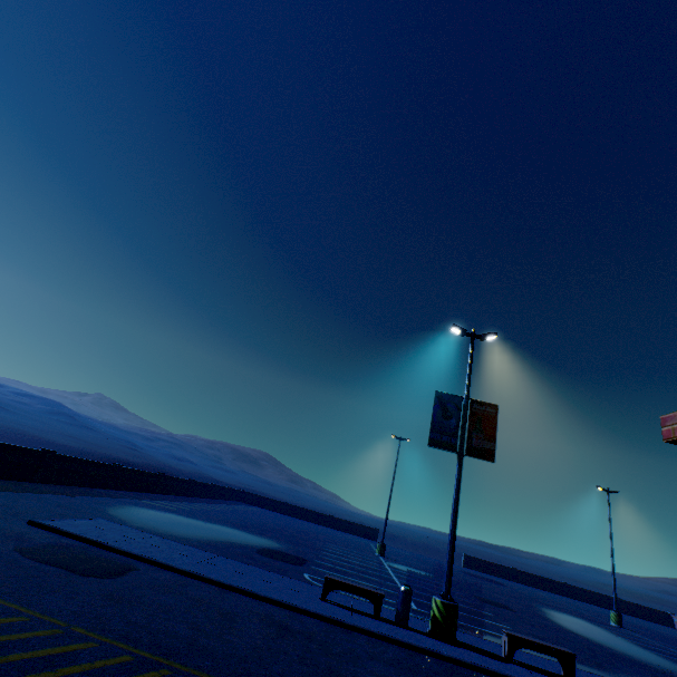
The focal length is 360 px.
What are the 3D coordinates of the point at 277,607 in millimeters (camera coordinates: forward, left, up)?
(9093, 1541, -6814)

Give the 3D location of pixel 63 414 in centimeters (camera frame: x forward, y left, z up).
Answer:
(6680, 5116, -1424)

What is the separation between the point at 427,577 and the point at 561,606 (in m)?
16.1

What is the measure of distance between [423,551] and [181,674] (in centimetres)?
5698

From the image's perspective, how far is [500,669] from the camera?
8721mm

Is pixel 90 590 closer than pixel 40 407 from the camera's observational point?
Yes

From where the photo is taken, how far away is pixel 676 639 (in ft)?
98.4

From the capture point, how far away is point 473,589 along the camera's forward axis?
2474cm

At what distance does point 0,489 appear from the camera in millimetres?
13823

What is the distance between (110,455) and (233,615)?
34490mm

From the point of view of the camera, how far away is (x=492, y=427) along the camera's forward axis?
12.6 m

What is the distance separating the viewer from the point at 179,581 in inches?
352

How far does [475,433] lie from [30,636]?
11794 millimetres

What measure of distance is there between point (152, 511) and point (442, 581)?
1905cm

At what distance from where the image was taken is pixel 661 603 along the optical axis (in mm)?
65906

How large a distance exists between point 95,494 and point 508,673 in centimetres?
2000

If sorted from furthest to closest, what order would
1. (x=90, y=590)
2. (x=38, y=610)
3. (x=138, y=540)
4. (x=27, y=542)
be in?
(x=138, y=540), (x=27, y=542), (x=90, y=590), (x=38, y=610)

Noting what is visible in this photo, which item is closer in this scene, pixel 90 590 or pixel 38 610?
pixel 38 610

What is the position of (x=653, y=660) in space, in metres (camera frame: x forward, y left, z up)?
(16.72, -14.71, -15.09)

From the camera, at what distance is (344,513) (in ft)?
260

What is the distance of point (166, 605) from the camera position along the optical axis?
7283 mm

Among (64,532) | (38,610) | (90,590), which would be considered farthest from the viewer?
(64,532)

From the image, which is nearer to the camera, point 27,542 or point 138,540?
point 27,542
